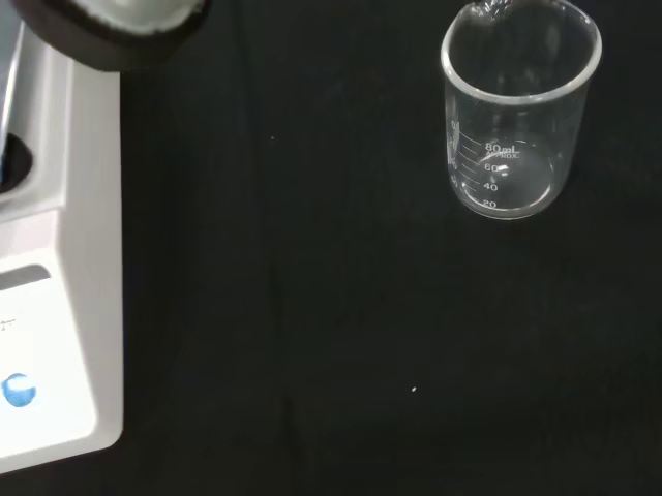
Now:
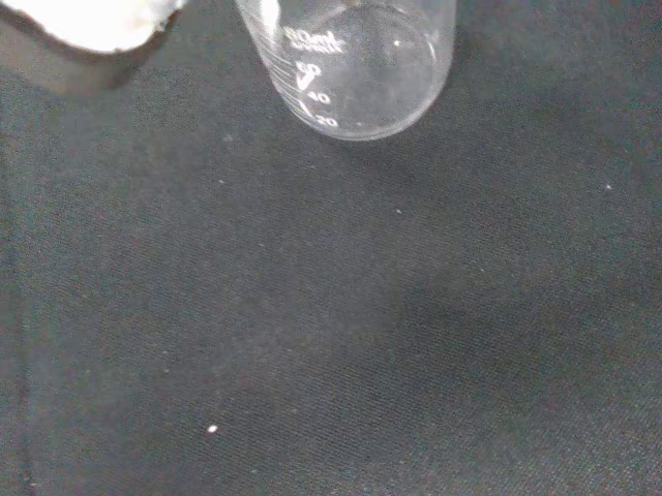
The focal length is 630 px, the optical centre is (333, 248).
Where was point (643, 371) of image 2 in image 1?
out of view
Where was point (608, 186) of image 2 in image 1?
out of view
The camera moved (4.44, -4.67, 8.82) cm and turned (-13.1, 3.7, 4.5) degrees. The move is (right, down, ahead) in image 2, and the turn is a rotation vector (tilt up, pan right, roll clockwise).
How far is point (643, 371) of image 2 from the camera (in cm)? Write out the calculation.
Same point in image 1: out of view, so can't triangulate
Depth by eye ~ 14.9 cm
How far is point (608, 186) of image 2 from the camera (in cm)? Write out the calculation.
Same point in image 1: out of view, so can't triangulate
Depth by eye ~ 16.3 cm
